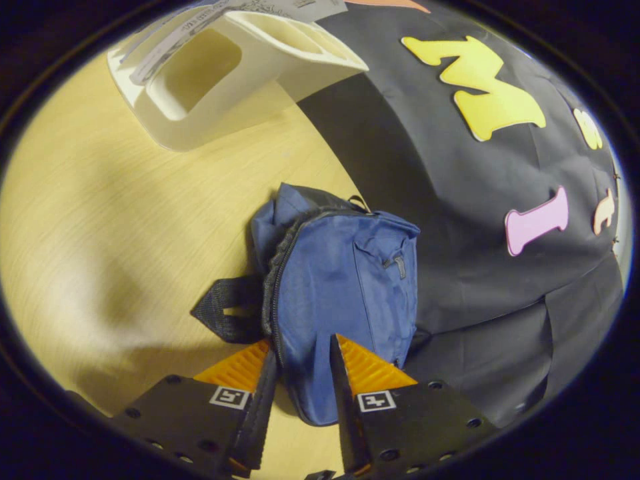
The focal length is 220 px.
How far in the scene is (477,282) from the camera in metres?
0.542

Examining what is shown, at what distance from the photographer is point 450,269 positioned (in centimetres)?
56.5

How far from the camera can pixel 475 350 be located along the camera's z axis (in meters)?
0.550

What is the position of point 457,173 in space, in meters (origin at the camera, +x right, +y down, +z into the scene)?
(0.322, -0.183, 0.420)

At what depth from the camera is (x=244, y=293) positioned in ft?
0.575

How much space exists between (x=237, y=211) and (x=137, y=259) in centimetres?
12.0

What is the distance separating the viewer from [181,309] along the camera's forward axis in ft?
0.456

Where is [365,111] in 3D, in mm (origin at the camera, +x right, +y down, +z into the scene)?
(110, -341, 424)

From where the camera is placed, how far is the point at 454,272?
56.3 cm

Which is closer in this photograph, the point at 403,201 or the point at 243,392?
the point at 243,392

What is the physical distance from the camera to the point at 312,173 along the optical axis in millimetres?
379

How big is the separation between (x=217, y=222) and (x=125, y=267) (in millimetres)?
103

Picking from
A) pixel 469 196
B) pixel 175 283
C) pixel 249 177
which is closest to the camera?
pixel 175 283

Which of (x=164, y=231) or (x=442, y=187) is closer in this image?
(x=164, y=231)

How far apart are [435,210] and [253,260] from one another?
47.1 centimetres

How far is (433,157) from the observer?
0.427 meters

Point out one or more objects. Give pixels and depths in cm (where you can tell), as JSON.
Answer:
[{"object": "black cloth wall", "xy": [451, 201], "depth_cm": 46.4}, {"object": "blue schoolbag", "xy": [343, 281]}, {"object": "table", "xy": [103, 220]}, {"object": "bookshelf", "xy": [231, 73]}]

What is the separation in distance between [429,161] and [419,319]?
1.936 feet
